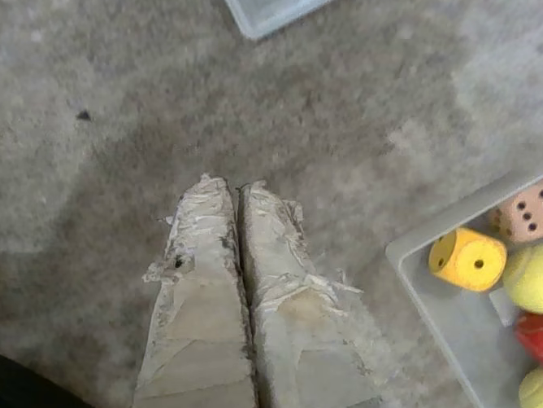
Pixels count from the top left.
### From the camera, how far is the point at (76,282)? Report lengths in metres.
~0.520 metres

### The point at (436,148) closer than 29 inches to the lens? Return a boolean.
True

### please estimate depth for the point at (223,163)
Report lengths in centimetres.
~52.2 centimetres

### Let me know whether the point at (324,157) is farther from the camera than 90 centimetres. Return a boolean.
False

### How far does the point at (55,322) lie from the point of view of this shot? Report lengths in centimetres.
~52.2 centimetres

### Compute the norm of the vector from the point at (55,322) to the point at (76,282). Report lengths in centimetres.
~4.9 centimetres

